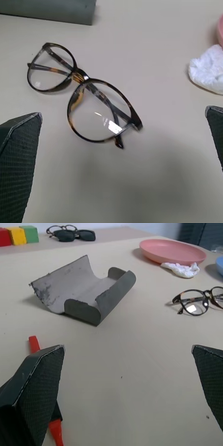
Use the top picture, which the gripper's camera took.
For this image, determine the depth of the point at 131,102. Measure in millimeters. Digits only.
217
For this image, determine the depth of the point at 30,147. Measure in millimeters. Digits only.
87
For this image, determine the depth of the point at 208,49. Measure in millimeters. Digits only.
276
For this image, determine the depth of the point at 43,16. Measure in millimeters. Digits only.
297
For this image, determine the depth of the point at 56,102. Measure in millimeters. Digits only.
205
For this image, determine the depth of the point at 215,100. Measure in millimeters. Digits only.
232
